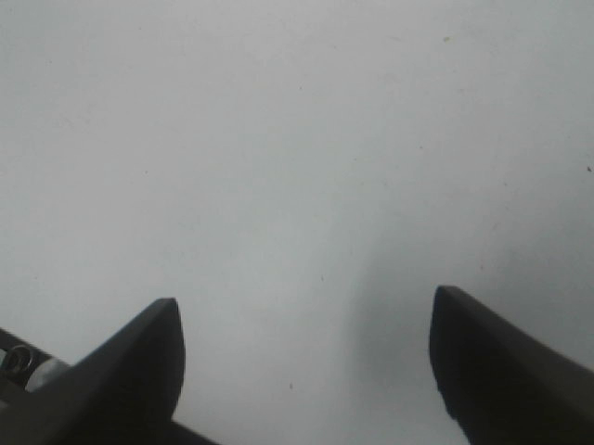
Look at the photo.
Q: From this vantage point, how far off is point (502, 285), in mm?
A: The camera is 233 mm from point (502, 285).
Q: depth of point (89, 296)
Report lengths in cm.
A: Around 27.3 cm.
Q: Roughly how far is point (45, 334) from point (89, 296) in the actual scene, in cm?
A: Roughly 3.4 cm.
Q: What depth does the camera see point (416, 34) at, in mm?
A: 265 mm.
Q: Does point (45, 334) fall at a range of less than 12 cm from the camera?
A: Nope.
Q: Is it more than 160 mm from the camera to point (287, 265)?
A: Yep.
